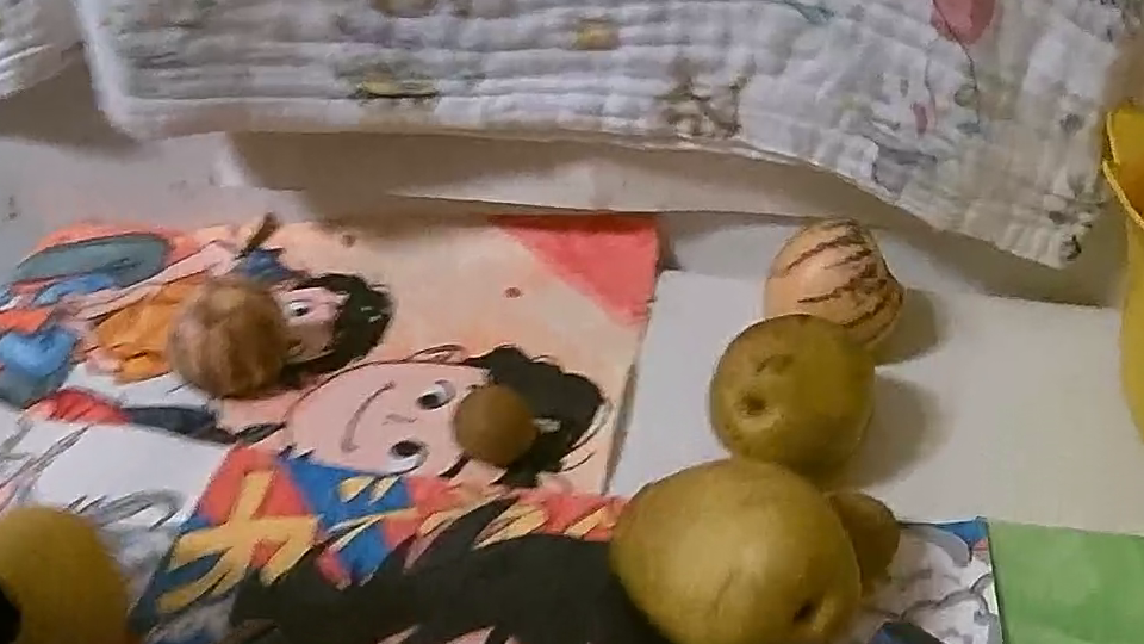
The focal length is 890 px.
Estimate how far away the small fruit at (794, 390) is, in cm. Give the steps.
Real size ~ 5.1 cm
Edges: (717, 367), (871, 414)
Apparent size = sqrt((871 - 717)**2 + (414 - 367)**2) = 161 px
Distance from the camera = focal length * real size / apparent size = 890 * 5.1 / 161 = 28.2 cm
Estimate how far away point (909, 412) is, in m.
0.313
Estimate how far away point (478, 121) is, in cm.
34.6
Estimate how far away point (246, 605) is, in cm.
26.3
